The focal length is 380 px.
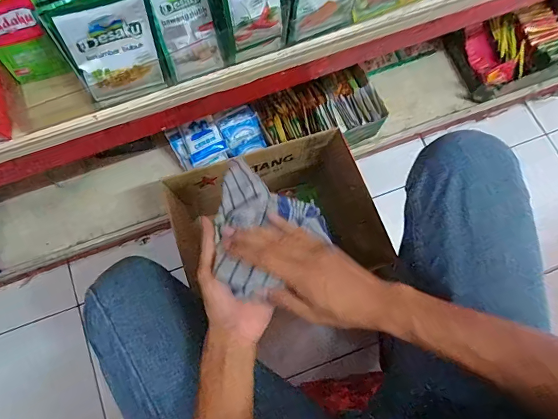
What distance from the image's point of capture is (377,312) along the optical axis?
394 mm

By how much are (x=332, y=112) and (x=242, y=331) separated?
1.823ft

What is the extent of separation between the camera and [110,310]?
1.460 ft

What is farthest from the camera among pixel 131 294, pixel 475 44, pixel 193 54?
pixel 475 44

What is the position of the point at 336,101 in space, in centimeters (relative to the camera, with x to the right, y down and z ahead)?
(12.0, -23.0, 81.1)

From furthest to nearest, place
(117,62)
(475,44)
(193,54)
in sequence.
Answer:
(475,44)
(193,54)
(117,62)

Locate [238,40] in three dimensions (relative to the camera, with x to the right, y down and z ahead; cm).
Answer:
(-4.3, -17.6, 38.9)

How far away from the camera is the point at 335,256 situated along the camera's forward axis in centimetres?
40.9

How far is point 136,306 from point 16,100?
27.0 centimetres

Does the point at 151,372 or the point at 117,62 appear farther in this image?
the point at 151,372

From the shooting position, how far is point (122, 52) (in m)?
0.34

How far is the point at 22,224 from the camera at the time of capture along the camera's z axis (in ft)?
2.49

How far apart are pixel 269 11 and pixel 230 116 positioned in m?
0.42

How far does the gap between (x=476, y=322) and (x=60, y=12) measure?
46.2 centimetres

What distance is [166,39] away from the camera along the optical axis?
382 millimetres

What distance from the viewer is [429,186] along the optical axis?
0.46 metres

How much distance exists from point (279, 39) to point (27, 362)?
0.97 metres

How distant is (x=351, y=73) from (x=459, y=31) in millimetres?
288

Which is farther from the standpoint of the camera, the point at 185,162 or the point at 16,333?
the point at 16,333

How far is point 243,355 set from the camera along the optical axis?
386mm

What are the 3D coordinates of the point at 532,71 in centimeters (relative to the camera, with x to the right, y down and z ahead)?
(55.7, -30.6, 88.3)

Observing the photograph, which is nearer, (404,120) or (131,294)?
(131,294)

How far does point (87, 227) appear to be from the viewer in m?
0.83
